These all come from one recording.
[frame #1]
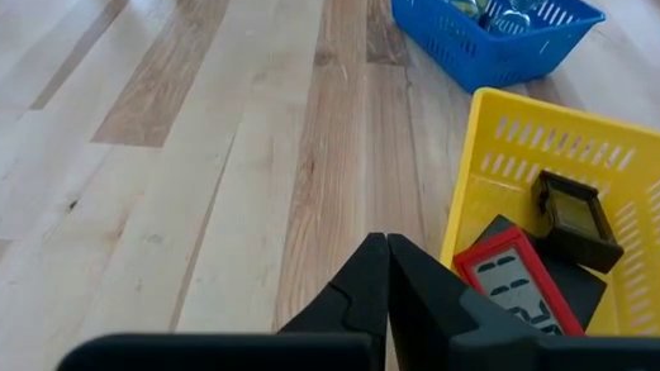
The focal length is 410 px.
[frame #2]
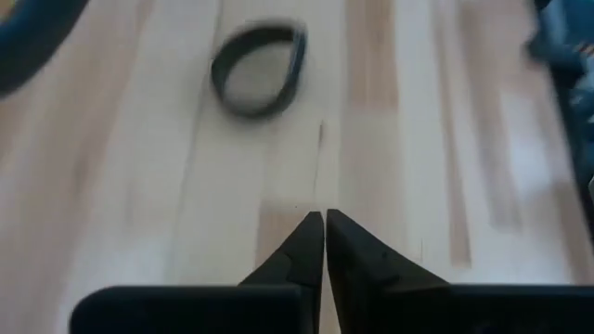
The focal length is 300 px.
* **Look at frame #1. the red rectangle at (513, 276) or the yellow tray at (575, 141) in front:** red rectangle
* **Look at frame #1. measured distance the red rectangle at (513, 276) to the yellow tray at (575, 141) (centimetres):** 10
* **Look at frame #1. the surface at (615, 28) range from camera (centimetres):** 40
